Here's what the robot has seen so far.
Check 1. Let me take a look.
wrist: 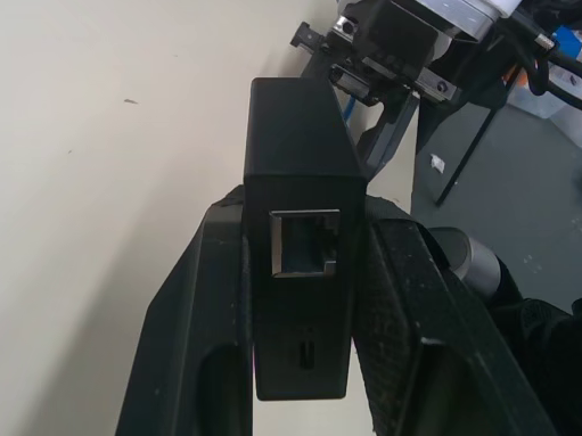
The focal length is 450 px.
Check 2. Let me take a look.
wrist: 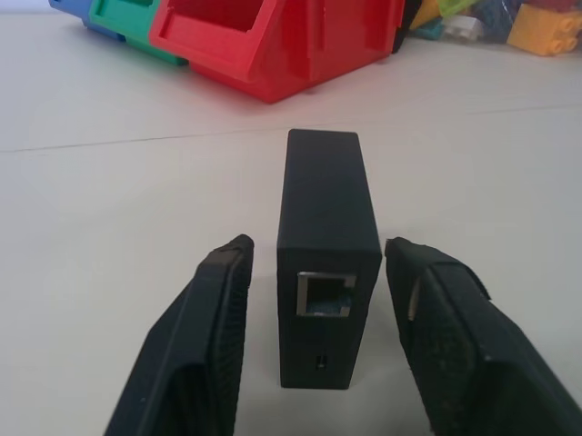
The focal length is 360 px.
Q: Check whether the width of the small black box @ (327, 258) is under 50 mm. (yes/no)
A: yes
